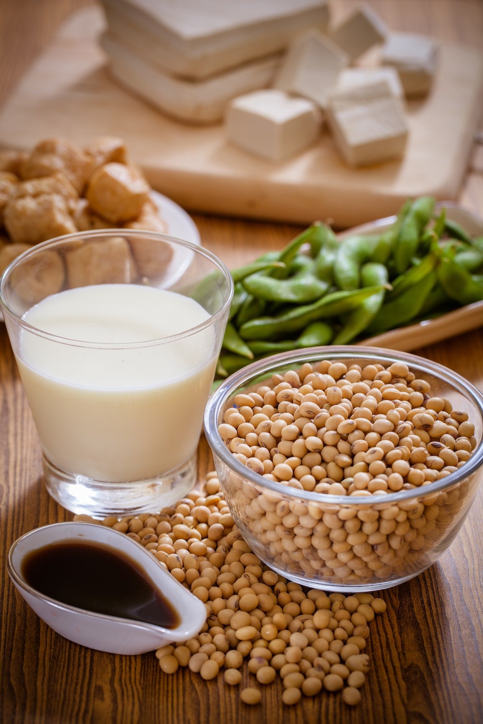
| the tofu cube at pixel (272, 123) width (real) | 1.6 inches |
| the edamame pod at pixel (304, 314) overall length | 2.6 inches |
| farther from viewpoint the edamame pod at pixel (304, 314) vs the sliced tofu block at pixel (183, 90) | the sliced tofu block |
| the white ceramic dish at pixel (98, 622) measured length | 2.8 inches |
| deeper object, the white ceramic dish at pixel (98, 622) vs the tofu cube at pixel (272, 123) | the tofu cube |
